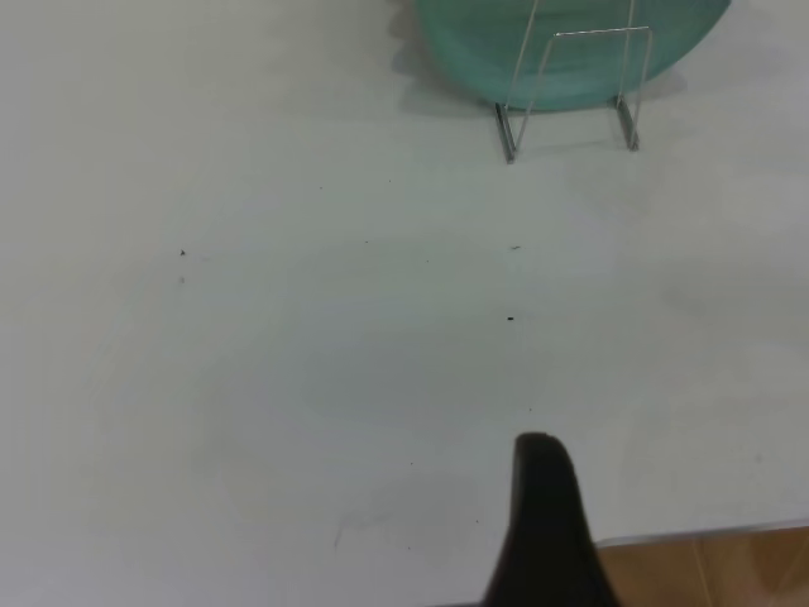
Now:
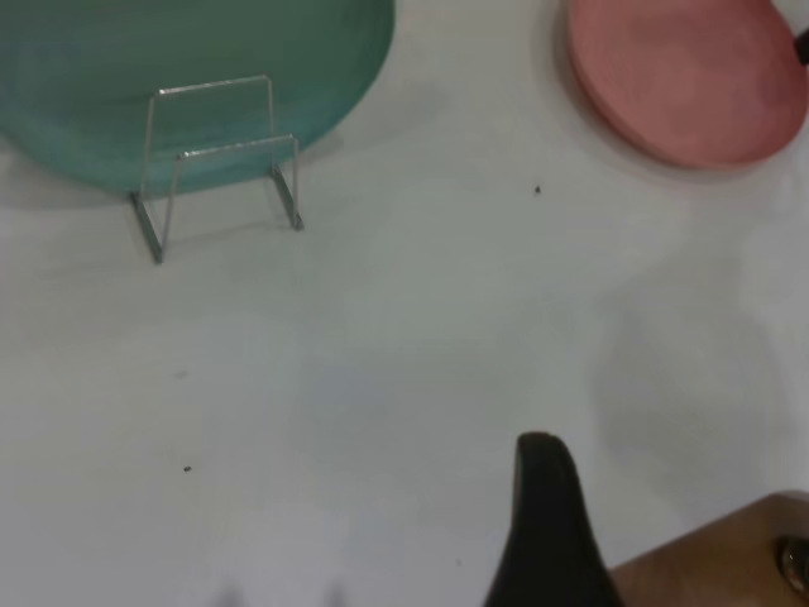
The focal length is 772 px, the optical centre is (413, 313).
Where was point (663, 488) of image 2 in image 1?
out of view
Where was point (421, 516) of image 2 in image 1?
[718, 369]
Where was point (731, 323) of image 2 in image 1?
out of view
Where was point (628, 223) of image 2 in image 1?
out of view
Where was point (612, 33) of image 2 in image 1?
out of view
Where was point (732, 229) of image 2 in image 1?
out of view
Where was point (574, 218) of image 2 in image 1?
out of view
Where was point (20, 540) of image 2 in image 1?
[400, 337]
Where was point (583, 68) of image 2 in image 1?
out of view
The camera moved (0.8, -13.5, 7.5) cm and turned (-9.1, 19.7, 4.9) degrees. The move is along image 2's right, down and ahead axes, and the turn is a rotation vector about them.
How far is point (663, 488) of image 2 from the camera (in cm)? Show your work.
Same point in image 1: out of view, so can't triangulate
Depth by eye ≈ 38.6 cm
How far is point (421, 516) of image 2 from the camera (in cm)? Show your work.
Same point in image 1: (718, 369)
Lens distortion: small
With the camera's turn undone = (718, 369) rotated by (9.1, -19.7, -4.9) degrees = (437, 232)
Parallax in y = 232 - 516 = -284 px
Pixels from centre = 232 - 313 = -81 px
Depth = (focal length × move down - pixels from centre × move ahead) / parallax = (772 × (-13.5) - (-81) × 7.5) / (-284) = (-10422 - (-607.5)) / (-284) = -9814.5 / (-284) = 34.6 cm
